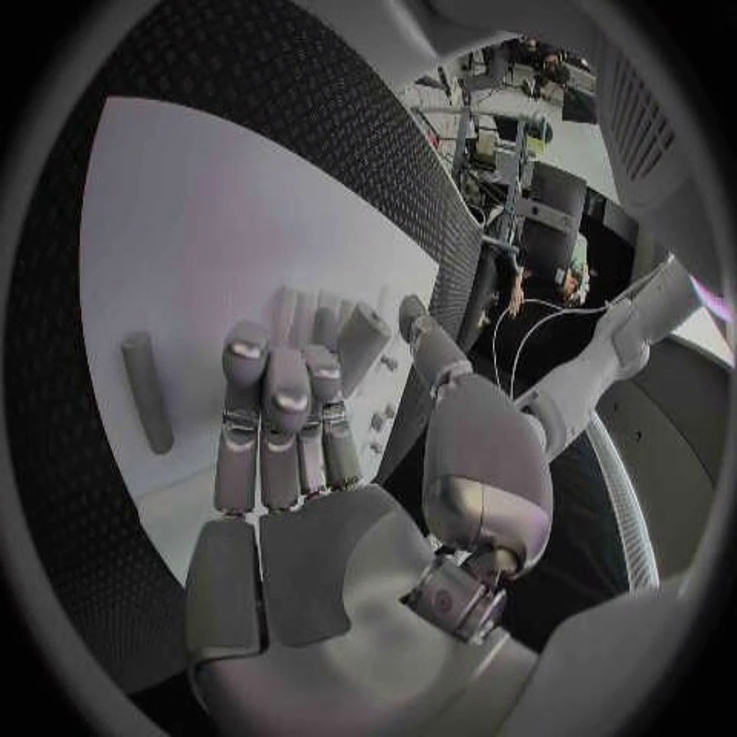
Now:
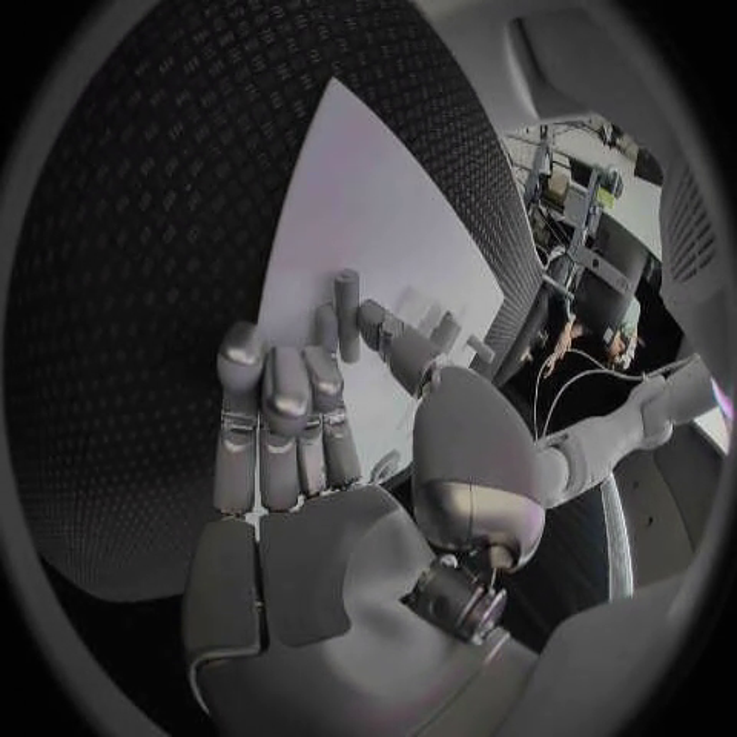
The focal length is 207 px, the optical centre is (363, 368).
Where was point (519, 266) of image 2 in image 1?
[456, 234]
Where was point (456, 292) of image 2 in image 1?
[368, 276]
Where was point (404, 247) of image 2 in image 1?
[262, 243]
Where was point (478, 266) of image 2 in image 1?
[393, 238]
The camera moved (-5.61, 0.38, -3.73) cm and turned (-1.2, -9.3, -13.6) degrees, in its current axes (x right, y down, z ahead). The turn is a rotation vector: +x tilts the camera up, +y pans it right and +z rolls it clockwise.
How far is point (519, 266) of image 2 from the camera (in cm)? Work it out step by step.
In image 1: (456, 234)
Lens distortion: too large to triangulate
Depth ≈ 33.5 cm
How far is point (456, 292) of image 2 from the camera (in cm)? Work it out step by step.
In image 1: (368, 276)
Lens distortion: too large to triangulate
Depth ≈ 22.0 cm
